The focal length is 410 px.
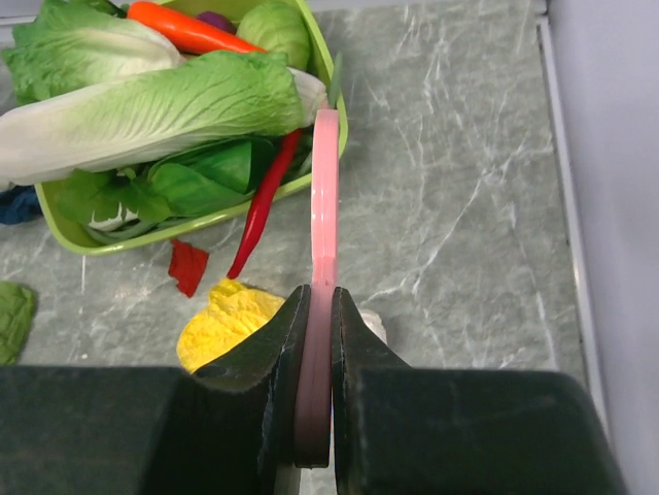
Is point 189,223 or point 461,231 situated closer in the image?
point 189,223

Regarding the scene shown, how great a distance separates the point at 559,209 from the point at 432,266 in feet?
0.545

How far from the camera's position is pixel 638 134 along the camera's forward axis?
401 millimetres

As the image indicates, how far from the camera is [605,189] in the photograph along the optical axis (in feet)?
1.518

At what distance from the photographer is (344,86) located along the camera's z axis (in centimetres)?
52.9

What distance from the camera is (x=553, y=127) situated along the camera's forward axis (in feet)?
1.650

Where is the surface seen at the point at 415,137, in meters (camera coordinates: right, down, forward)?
(0.099, -0.135, 0.510)

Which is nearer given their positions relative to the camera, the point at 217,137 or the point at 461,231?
the point at 217,137

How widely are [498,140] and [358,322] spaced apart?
0.467 m

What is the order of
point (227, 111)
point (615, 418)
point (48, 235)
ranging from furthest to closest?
point (48, 235)
point (615, 418)
point (227, 111)

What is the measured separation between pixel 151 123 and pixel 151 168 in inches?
2.19

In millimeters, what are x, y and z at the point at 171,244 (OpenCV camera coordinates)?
(-210, -1, 511)

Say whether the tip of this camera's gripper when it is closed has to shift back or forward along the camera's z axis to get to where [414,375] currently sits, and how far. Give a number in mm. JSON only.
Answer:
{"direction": "back", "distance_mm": 117}

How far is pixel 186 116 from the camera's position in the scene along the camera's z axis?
364 millimetres

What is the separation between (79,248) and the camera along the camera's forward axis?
435 millimetres

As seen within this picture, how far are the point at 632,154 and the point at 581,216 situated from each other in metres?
0.113

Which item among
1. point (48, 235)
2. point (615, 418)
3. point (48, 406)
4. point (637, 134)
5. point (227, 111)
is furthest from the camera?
point (48, 235)

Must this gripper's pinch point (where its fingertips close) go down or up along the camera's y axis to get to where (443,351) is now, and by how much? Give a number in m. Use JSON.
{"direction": "down", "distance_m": 0.103}

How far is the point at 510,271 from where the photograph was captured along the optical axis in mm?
473

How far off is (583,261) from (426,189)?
0.665 feet

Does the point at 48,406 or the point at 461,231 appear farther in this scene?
the point at 461,231

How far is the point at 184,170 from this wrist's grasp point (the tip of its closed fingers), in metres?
0.279

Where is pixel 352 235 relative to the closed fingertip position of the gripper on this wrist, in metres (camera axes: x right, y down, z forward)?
(0.024, -0.030, 0.345)

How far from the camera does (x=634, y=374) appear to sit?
0.432 m

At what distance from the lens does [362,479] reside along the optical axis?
0.028 m

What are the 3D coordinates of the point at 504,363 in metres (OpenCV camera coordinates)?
(0.189, 0.134, 0.456)

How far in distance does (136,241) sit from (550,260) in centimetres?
46.6
